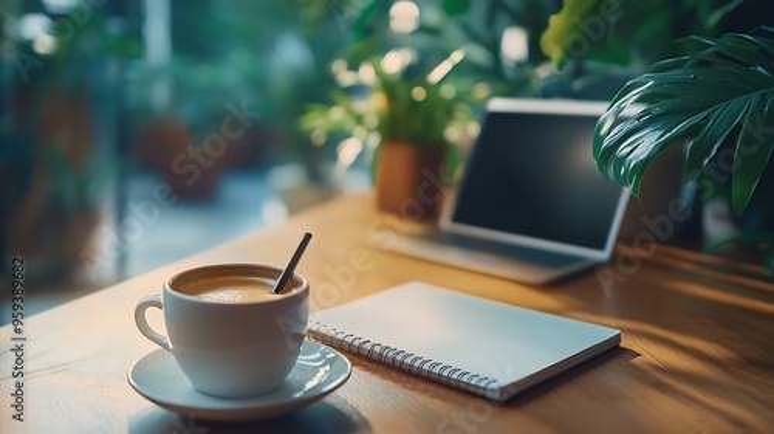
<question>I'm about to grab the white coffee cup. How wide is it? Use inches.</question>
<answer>3.6 inches or so.</answer>
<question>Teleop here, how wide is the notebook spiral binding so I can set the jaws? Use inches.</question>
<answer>My estimate is 0.5 inches.</answer>
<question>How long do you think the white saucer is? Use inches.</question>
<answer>Looks like 5.9 inches.</answer>
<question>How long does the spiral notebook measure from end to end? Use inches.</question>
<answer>Looks like 9.5 inches.</answer>
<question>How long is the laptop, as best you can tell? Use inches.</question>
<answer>Maybe 10.3 inches.</answer>
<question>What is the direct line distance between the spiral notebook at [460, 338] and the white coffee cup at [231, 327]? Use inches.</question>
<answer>Around 8.8 inches.</answer>
